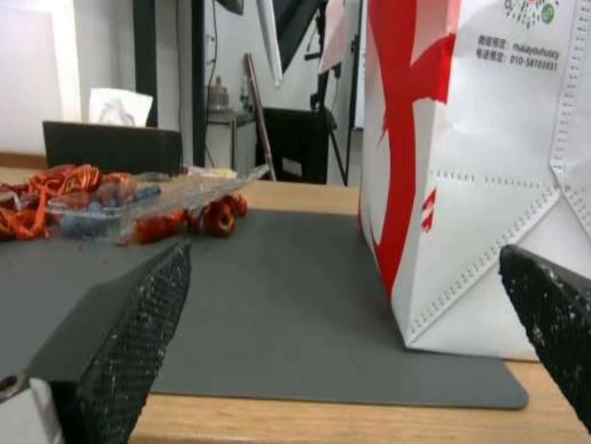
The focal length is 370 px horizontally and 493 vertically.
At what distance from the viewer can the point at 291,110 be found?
2.681m

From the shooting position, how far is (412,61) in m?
0.272

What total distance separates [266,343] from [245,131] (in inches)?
80.82

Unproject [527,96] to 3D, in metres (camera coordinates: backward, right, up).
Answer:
(-0.236, 0.151, 0.061)

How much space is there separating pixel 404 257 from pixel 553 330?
18.7 cm

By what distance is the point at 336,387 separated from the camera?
240 mm

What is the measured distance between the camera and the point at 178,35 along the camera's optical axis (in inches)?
48.29

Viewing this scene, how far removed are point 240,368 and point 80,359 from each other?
0.615 feet

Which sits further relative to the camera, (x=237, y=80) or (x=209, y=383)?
(x=237, y=80)

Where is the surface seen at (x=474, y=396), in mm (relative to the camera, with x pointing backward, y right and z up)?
(-232, 115, -84)

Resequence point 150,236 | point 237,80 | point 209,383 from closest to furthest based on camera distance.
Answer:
1. point 209,383
2. point 150,236
3. point 237,80

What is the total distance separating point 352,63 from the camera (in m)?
2.601

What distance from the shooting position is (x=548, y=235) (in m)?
0.250

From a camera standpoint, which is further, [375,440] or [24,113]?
[24,113]

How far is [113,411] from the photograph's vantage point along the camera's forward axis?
0.264 ft

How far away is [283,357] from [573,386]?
0.200m

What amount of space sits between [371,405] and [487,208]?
127 millimetres

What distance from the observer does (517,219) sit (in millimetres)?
249

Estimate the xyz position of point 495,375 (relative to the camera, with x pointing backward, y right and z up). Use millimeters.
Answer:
(-251, 139, -80)

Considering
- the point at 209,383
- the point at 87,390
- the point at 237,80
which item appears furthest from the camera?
the point at 237,80

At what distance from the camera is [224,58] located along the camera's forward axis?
2.707 m

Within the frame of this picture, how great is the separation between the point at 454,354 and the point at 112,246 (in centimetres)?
36.6

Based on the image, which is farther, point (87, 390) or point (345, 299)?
point (345, 299)
